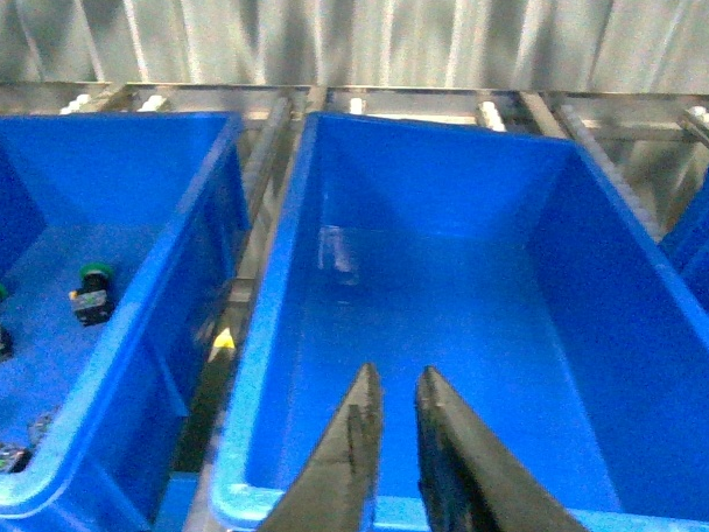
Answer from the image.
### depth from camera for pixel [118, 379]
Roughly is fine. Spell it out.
Thirty centimetres.

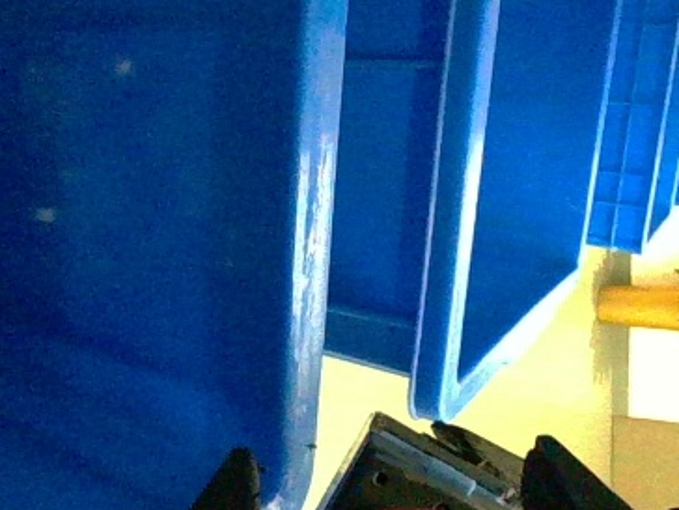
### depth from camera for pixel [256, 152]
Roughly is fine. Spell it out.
Twenty centimetres.

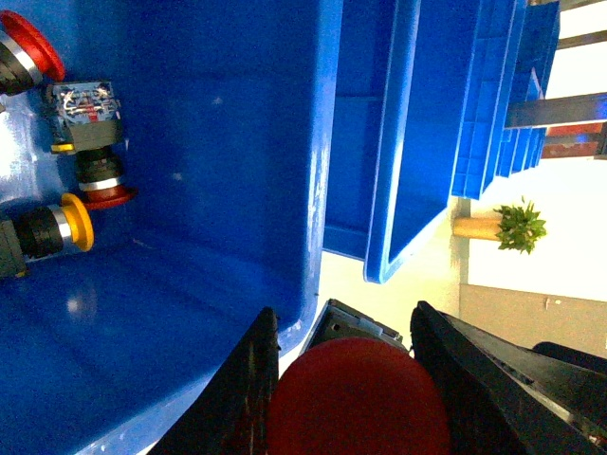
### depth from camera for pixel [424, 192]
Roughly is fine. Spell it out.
Fifty-eight centimetres.

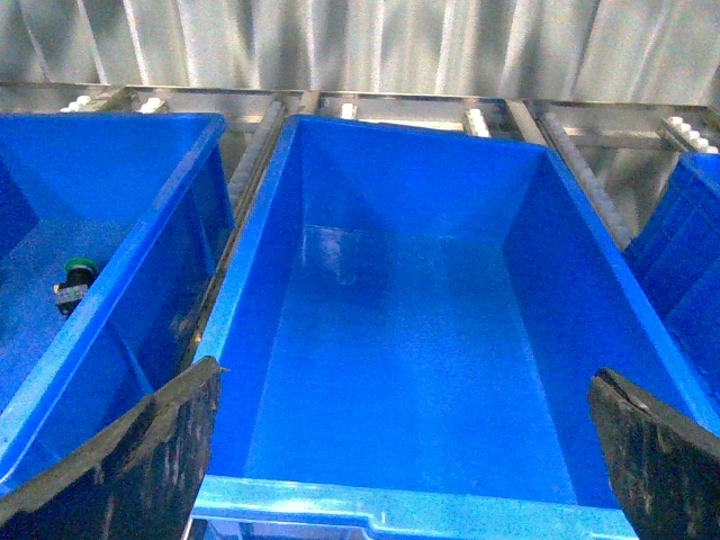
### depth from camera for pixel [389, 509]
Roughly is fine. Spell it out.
Twenty-two centimetres.

